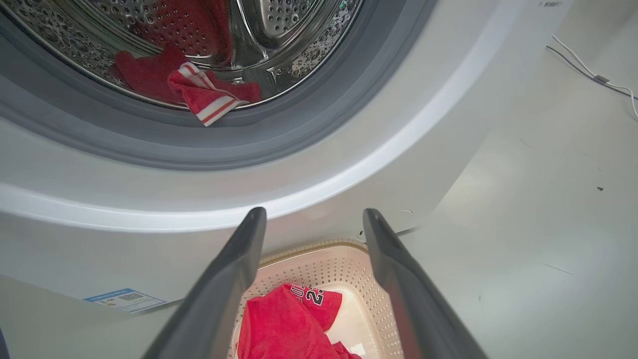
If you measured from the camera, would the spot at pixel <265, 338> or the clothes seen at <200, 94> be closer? The clothes seen at <200, 94>
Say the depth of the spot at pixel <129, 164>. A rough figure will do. 19 cm
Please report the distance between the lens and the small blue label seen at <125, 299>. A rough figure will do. 34 cm
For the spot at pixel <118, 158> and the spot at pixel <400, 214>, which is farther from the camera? The spot at pixel <400, 214>
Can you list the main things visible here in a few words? Washing machine, red clothes, basket, gripper fingers, cables
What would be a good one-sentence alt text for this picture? A gripper hovers in front of an open front-loading washer with red clothing inside and more in a basket below.
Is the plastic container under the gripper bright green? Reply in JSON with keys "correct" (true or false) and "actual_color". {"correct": false, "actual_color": "cream"}
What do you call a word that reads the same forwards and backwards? A palindrome
